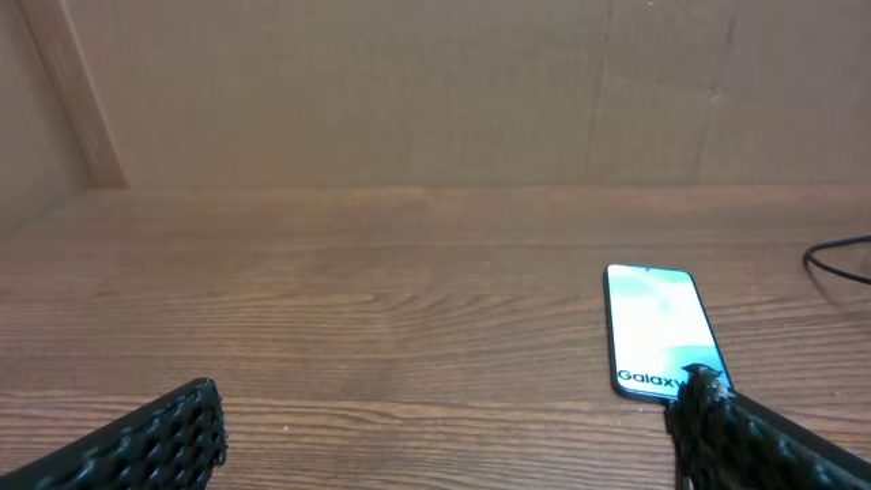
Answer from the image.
How far must the end effector move forward until its tips are level with the phone at pixel <660, 334> (meters)?
=> 0.203m
How far to the left or right of where the gripper is pointing is the phone at pixel <660, 334> (meters)?
=> 0.172m to the right
